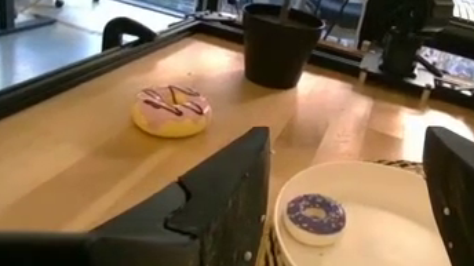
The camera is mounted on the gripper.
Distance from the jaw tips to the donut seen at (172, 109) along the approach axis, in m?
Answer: about 0.299 m
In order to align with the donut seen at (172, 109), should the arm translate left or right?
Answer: left
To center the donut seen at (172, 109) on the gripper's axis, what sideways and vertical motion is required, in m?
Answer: left by 0.136 m; down by 0.128 m
